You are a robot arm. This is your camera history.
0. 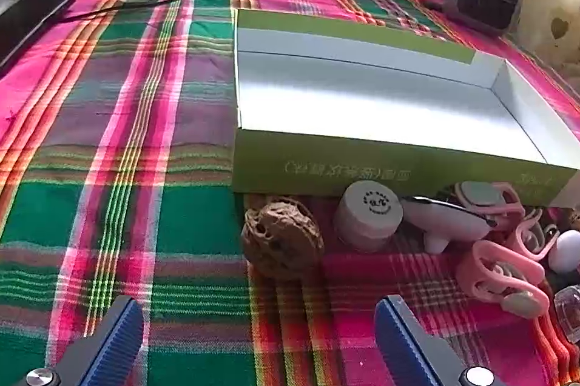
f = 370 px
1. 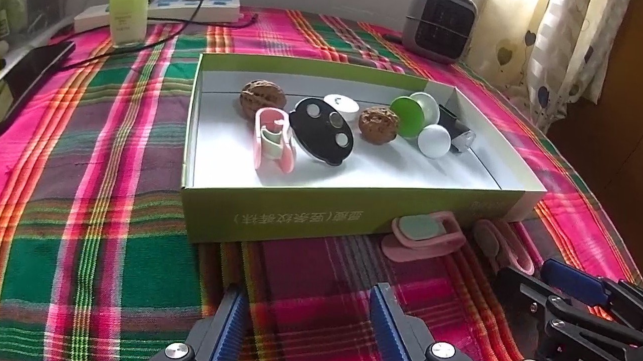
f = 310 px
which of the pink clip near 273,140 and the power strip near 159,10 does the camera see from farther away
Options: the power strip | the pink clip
the power strip

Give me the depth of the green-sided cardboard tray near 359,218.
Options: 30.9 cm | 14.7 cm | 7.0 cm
14.7 cm

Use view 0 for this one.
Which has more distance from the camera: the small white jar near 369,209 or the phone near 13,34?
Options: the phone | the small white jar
the phone

